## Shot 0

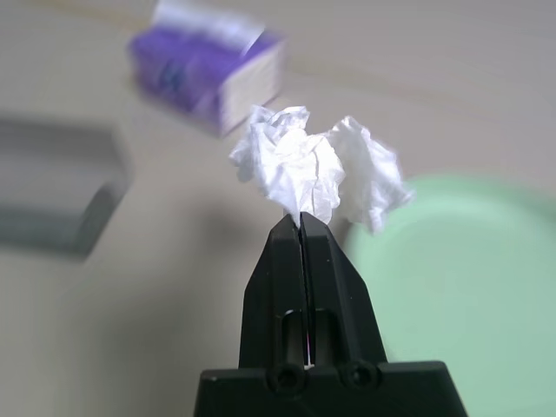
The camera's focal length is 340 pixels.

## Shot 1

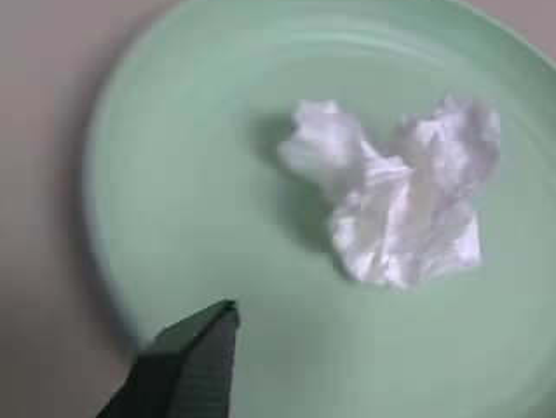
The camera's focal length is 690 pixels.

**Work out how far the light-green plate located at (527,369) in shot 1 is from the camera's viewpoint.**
21.3 centimetres

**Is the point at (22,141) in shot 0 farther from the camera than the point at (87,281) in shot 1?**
Yes

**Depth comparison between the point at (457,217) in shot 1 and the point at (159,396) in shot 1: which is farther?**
The point at (457,217) in shot 1

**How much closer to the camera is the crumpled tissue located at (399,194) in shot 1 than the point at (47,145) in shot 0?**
7.5 centimetres

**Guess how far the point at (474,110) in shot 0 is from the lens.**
38.9 centimetres

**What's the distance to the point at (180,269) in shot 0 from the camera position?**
22.8 centimetres

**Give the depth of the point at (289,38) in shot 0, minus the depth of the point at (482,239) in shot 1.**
25.5 centimetres

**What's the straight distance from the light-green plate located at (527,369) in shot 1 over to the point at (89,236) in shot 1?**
14.4 centimetres

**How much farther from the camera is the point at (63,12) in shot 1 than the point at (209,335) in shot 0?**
5.5 centimetres

